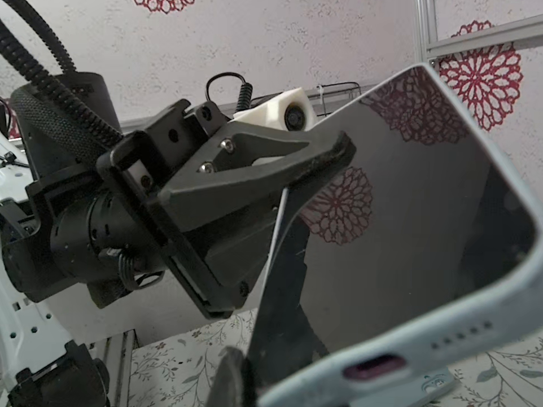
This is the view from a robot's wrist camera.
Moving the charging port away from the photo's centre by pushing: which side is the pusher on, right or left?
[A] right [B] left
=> B
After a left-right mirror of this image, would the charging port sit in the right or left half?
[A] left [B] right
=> A
